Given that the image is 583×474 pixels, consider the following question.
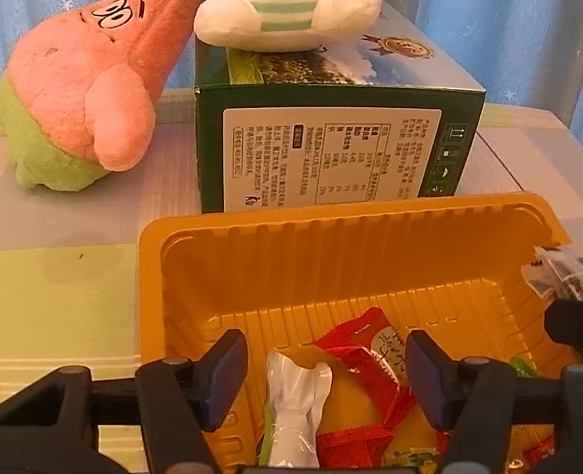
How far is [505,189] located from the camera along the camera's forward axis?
43.6 centimetres

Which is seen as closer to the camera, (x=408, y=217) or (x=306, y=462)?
(x=306, y=462)

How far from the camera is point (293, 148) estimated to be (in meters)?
0.311

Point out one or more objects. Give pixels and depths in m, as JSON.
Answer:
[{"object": "red wrapper", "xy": [363, 363], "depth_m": 0.254}]

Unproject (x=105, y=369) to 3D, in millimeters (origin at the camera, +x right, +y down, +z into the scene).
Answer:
(-117, 82, 268)

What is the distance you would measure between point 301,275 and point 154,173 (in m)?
0.185

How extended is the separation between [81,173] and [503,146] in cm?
44.1

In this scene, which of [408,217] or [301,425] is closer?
[301,425]

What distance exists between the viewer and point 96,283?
0.313m

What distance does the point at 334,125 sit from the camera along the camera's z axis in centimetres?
30.4

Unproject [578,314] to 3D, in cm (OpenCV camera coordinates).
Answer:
(11.5, 3.2, 16.2)

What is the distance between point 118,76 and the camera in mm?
325

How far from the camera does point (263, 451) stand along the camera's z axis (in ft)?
0.730

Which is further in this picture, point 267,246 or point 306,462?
point 267,246

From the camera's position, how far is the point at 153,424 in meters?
0.075

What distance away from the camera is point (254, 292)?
294 millimetres

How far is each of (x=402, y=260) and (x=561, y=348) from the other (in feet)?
0.415

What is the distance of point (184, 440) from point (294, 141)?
0.839ft
